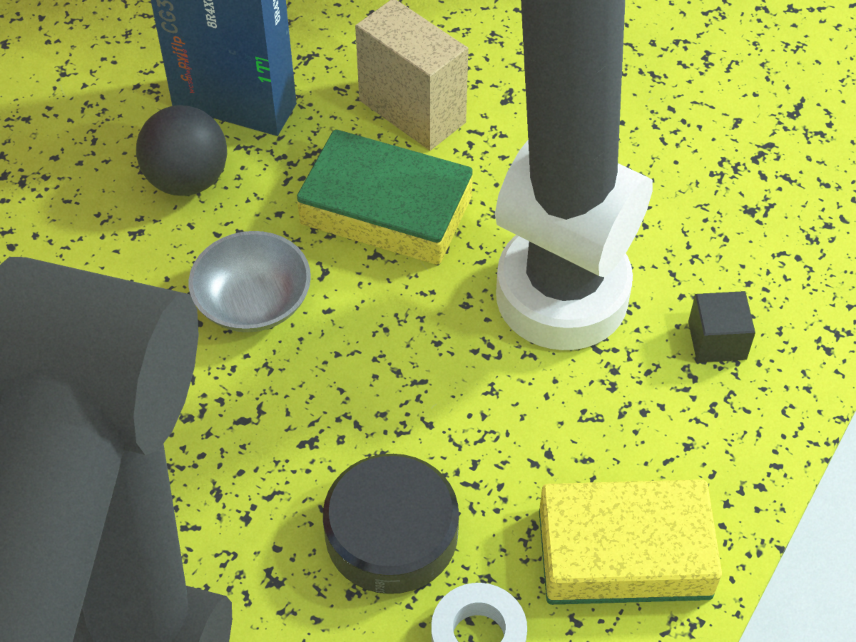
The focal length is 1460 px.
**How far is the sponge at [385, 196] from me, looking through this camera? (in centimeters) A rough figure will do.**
106 cm

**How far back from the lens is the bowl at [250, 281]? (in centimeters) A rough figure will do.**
105 cm

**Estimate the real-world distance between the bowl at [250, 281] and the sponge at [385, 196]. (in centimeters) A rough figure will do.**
12 cm

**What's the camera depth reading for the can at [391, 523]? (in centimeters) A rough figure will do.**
90 cm

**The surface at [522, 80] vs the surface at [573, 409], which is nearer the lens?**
the surface at [573, 409]

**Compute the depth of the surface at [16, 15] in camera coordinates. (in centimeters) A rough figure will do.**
122 cm

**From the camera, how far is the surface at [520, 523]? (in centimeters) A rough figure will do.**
94 cm

